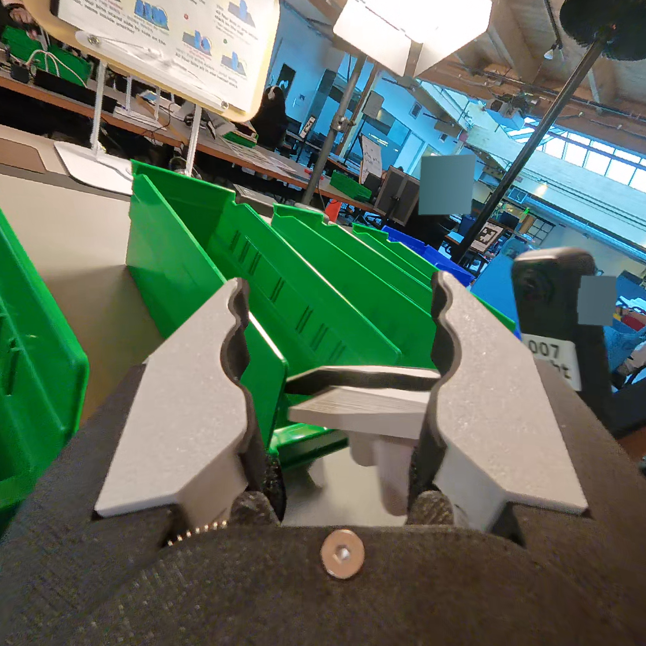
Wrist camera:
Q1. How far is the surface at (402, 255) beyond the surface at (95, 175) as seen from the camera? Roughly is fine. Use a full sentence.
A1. The extra depth of the surface at (402, 255) over the surface at (95, 175) is 11 cm.

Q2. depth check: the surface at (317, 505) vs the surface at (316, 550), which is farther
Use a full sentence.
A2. Of the surface at (317, 505) and the surface at (316, 550), the camera is farther from the surface at (317, 505).

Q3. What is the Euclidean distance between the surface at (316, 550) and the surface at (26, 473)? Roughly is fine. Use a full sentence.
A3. Going straight from the surface at (316, 550) to the surface at (26, 473) covers 14 cm.

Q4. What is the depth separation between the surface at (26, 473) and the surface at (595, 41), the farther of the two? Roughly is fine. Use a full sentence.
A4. From the viewpoint, the surface at (595, 41) is farther than the surface at (26, 473) by approximately 117 cm.

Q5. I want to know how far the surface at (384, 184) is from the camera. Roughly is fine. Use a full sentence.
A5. The surface at (384, 184) lies at roughly 214 cm from the camera.

